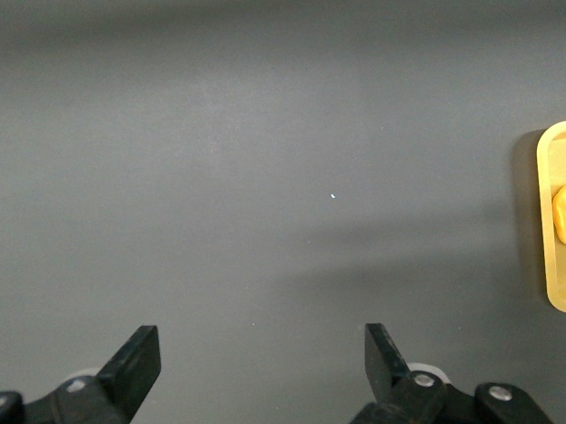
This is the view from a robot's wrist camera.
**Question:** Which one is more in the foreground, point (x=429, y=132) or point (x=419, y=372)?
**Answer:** Point (x=419, y=372), I think.

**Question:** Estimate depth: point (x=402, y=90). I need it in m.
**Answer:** That's 0.475 m.

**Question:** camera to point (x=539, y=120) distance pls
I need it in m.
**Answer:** Estimated at 0.473 m.

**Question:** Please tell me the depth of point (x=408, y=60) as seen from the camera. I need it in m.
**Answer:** 0.469 m.

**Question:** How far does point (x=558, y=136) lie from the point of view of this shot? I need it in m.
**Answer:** Estimated at 0.457 m.

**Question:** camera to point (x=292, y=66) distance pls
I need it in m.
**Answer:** Roughly 0.476 m.

